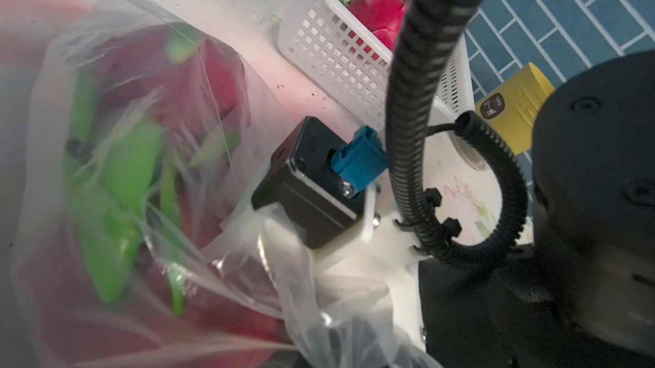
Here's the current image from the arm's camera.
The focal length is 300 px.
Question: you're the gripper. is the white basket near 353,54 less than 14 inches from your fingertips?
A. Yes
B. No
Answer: A

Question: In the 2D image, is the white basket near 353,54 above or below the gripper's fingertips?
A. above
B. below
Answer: A

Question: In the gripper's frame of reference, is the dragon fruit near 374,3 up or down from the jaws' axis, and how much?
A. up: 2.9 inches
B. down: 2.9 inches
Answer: A

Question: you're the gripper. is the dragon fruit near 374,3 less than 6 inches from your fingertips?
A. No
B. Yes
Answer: A

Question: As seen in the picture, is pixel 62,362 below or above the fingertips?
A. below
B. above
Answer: A

